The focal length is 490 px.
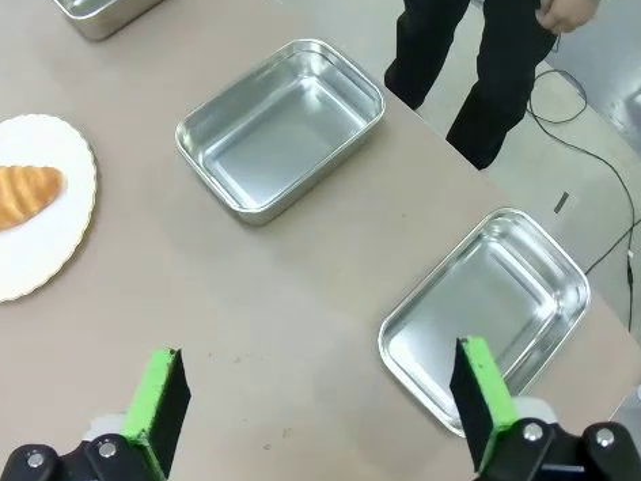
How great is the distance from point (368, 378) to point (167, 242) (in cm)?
23.0

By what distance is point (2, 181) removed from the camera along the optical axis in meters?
0.435

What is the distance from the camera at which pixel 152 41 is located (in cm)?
54.4

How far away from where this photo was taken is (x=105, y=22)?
0.518 m

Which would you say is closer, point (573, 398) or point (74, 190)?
point (573, 398)

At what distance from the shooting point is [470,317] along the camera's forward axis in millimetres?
441

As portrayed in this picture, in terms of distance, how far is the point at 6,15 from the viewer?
0.566 meters

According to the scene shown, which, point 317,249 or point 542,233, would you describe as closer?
point 542,233

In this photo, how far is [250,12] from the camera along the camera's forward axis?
556 millimetres

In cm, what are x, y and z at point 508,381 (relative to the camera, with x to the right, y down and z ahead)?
(17.3, 12.9, 41.6)

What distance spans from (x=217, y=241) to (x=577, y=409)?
390 mm

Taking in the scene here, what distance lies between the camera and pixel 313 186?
18.63 inches

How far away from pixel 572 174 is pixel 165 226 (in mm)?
1443

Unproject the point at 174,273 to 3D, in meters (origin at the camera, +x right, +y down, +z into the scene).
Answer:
(-0.139, 0.032, 0.452)

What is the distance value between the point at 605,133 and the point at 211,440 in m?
1.696

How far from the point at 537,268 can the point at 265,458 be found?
1.000 feet

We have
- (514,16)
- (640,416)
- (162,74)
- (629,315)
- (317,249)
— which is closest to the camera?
(317,249)

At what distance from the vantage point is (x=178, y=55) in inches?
21.10

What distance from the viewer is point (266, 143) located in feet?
1.629

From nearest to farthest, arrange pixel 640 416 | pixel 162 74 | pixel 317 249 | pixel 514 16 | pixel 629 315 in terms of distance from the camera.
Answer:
pixel 317 249
pixel 162 74
pixel 514 16
pixel 640 416
pixel 629 315

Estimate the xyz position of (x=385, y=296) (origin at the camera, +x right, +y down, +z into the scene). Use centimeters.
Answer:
(6.0, 5.2, 44.8)

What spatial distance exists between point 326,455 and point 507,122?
1.018 m

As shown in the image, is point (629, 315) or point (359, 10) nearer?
point (629, 315)
